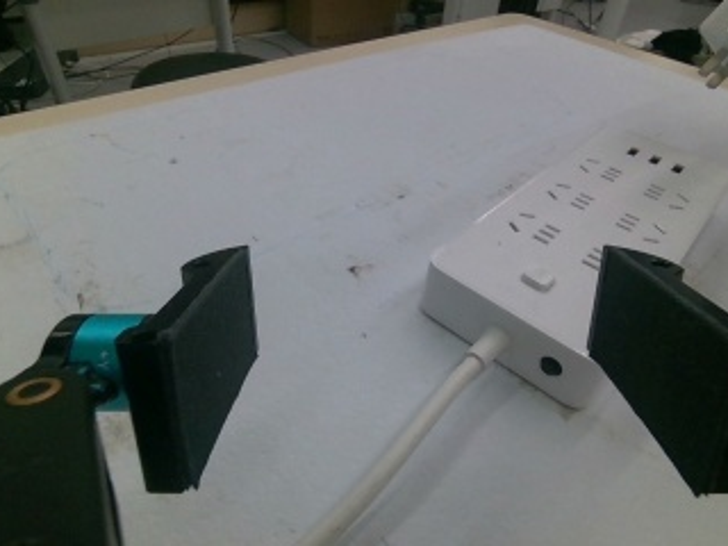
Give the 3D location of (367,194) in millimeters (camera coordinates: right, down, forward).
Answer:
(2, -49, 308)

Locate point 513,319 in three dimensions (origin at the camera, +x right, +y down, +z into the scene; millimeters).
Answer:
(60, 19, 196)

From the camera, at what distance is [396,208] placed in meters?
0.30

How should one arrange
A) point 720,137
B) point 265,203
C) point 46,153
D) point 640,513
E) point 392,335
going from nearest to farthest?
point 640,513 → point 392,335 → point 265,203 → point 46,153 → point 720,137

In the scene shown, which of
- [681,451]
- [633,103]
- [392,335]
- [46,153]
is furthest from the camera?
[633,103]

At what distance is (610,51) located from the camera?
1.873ft

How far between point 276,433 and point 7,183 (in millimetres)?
238

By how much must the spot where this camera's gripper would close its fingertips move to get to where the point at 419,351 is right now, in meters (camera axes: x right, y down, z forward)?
(0.011, 0.027, 0.103)

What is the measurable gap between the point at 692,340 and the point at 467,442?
122mm

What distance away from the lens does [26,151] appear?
32.5cm

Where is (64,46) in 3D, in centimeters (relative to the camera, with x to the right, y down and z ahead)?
(-88.4, -66.9, 147.9)

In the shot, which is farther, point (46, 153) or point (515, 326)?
point (46, 153)

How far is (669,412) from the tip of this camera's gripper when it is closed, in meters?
0.05

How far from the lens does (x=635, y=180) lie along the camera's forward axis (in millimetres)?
281

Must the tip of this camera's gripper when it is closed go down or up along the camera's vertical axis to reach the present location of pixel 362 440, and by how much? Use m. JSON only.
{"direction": "down", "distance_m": 0.055}

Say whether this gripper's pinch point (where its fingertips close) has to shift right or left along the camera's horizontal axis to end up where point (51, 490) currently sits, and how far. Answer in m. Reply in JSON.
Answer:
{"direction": "left", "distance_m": 0.044}

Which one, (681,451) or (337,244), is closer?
(681,451)

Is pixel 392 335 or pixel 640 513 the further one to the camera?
pixel 392 335

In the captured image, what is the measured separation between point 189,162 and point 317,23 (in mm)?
2363

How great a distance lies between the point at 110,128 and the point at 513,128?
0.990 feet

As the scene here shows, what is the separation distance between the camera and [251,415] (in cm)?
18.9

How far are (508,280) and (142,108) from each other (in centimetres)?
31.4

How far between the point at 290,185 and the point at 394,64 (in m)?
0.24

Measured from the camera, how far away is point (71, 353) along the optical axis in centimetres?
7.8

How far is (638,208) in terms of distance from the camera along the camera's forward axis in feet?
0.85

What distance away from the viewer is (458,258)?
21.9cm

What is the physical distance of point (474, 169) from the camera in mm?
338
